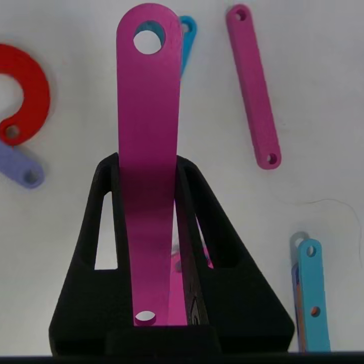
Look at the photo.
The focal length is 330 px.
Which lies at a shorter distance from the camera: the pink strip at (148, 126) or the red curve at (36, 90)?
The pink strip.
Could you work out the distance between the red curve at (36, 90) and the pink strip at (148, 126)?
About 0.140 metres.
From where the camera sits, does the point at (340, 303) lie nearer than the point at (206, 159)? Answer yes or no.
No.
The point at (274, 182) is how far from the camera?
About 0.281 metres.
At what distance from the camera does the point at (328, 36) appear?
About 0.296 metres.
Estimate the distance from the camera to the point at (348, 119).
About 0.305 metres.
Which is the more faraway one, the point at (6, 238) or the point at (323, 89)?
The point at (323, 89).
